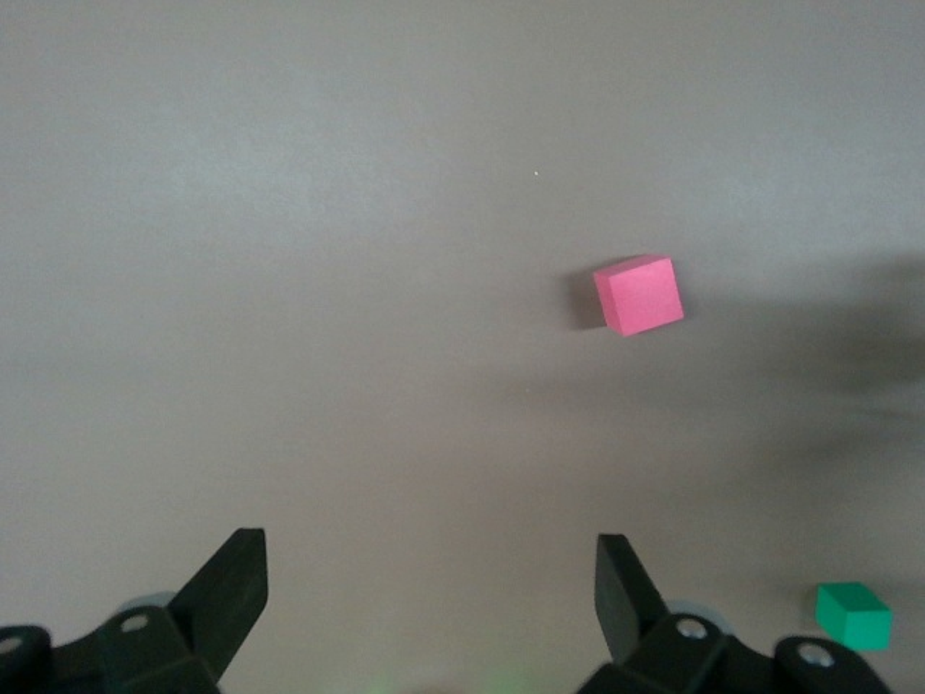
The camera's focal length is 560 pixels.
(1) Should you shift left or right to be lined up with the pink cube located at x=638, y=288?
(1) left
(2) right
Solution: 2
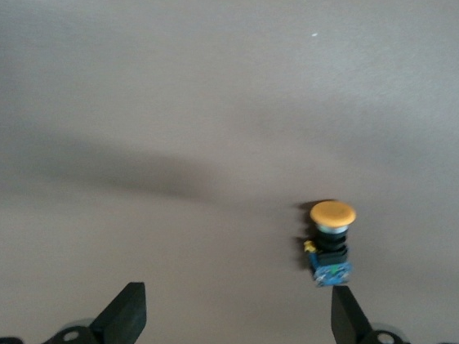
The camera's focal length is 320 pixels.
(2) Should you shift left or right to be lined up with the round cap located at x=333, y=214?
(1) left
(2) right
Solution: 2
